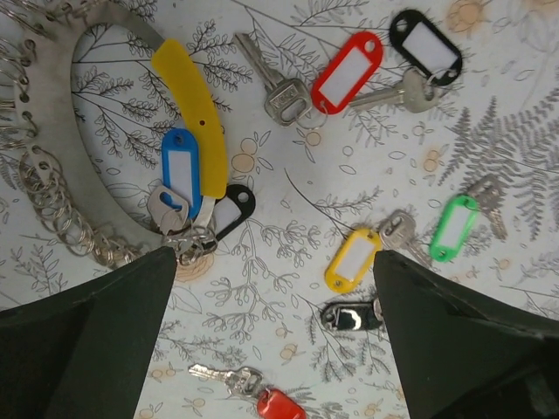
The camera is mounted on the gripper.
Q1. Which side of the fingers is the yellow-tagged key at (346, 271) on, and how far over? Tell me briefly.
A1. About 46 mm to the right.

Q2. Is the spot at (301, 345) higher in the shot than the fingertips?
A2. No.

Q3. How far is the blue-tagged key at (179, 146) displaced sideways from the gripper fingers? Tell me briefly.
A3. Best guess: 49 mm to the left.

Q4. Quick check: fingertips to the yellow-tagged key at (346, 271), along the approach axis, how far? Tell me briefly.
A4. Still 31 mm.

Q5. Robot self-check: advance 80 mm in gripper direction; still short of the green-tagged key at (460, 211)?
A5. No.

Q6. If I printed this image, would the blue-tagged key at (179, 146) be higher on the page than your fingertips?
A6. Yes.

